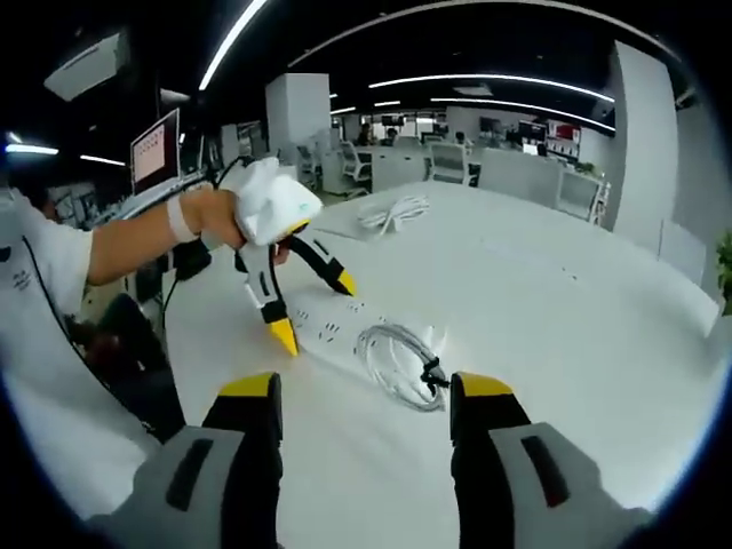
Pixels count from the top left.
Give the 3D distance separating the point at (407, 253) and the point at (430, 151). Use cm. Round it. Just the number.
242

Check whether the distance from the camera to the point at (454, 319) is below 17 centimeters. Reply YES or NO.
NO

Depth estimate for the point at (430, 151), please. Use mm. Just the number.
2382

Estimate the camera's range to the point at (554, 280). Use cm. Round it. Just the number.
35

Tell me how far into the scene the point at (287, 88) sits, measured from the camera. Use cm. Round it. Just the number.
354

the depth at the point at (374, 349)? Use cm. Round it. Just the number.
23

